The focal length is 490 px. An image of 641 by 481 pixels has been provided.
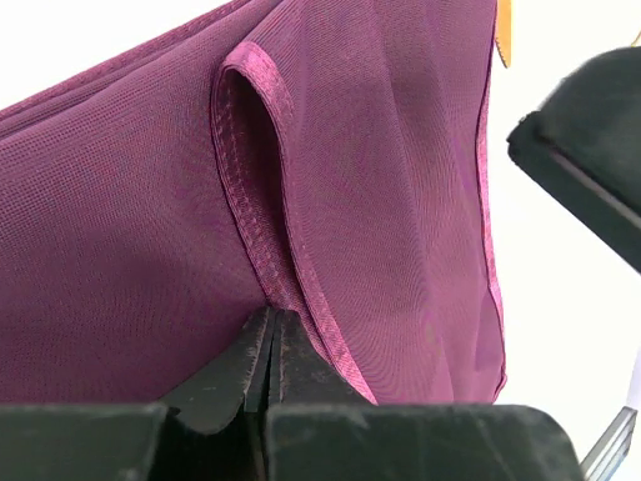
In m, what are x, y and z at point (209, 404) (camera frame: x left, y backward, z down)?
(0.018, -0.075, 0.026)

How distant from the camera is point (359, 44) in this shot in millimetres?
144

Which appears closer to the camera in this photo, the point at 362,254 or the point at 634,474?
the point at 362,254

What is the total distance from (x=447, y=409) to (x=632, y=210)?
0.047 metres

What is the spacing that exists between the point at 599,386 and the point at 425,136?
0.442 metres

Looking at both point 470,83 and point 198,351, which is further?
point 470,83

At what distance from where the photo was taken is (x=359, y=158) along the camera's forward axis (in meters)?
0.156

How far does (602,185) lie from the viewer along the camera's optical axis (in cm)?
6.6

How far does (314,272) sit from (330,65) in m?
0.060

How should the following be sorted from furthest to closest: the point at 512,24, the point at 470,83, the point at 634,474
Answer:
the point at 634,474 > the point at 512,24 > the point at 470,83

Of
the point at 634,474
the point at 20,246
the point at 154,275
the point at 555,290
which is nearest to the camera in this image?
the point at 20,246

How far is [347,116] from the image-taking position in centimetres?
14.8

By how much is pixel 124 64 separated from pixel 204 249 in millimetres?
46

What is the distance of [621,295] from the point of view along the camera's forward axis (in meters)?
0.488

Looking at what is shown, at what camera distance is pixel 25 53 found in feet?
0.305

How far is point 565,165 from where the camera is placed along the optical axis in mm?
70

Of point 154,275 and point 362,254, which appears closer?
point 154,275

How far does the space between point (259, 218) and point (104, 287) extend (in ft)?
0.145

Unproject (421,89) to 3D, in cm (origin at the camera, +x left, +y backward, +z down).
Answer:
(-3.5, -17.4, -5.2)

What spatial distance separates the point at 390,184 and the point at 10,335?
0.395ft

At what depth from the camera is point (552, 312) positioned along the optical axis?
13.73 inches

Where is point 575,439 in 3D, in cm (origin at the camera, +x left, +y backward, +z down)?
(-24.8, -47.6, 19.3)

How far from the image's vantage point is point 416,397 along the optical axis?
20.6 cm
